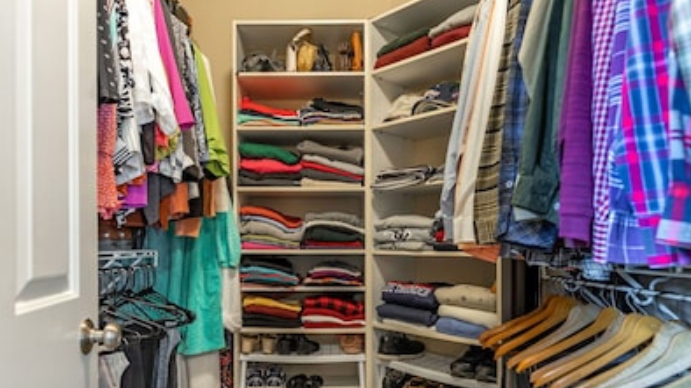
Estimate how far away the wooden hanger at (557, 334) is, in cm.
120.1
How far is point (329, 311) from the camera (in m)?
2.168
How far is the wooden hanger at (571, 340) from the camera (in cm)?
110.4
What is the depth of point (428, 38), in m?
1.922
